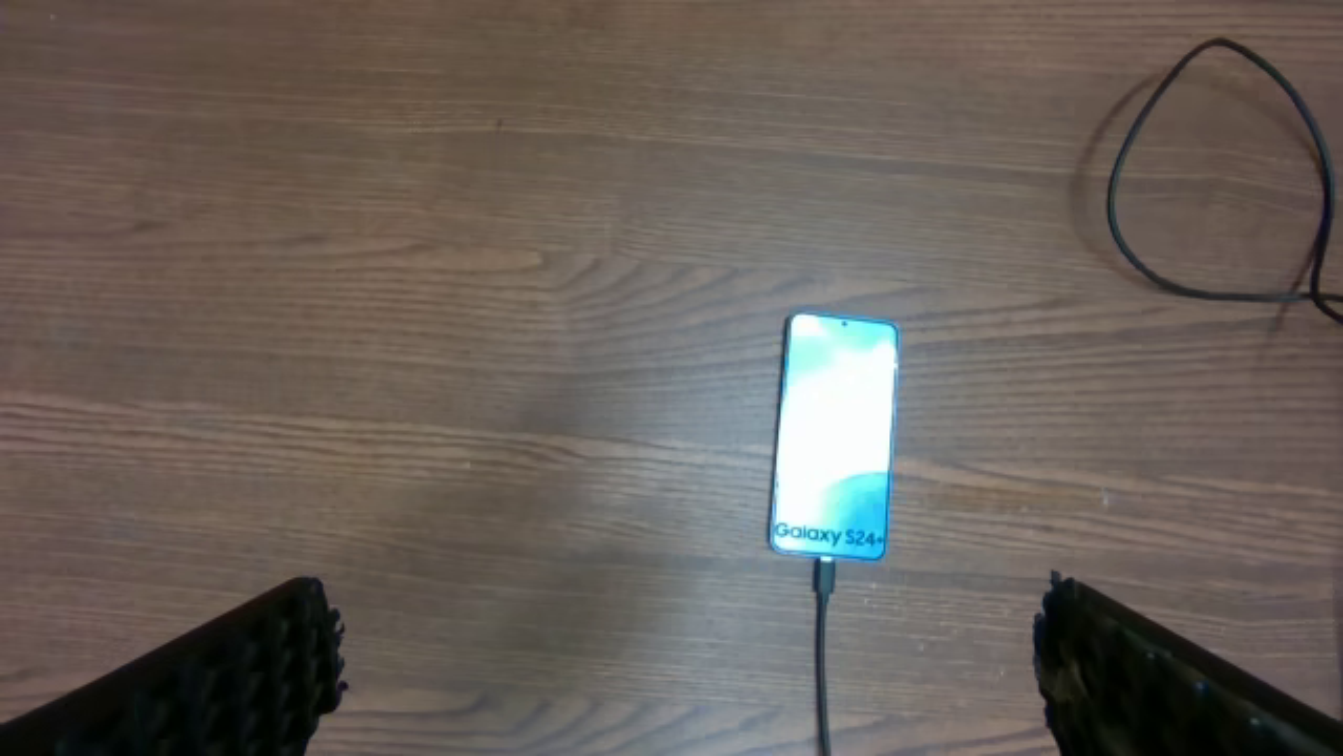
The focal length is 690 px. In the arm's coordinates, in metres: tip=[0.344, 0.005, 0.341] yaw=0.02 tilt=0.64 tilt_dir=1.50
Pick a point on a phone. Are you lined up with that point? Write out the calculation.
Phone: at (842, 349)
Where the gripper would land if lowered vertically: (631, 528)
Error right in the picture ~ 0.136 m
Error up in the picture ~ 0.118 m
Picture right, in the arm's axes = (cos(yaw), sin(yaw)) = (cos(0.02), sin(0.02)) = (1.000, 0.020)
Picture up, in the arm's axes = (-sin(yaw), cos(yaw)) = (-0.020, 1.000)
Move = error right * picture right + error up * picture up = 0.136 * (1.000, 0.020) + 0.118 * (-0.020, 1.000) = (0.134, 0.121) m
New position = tip + move = (0.344, 0.005) + (0.134, 0.121) = (0.478, 0.126) m
Length of the move = sqrt(0.134**2 + 0.121**2) = 0.181 m
Lined up (within 0.02 m)? 0.181 >= 0.02, so no
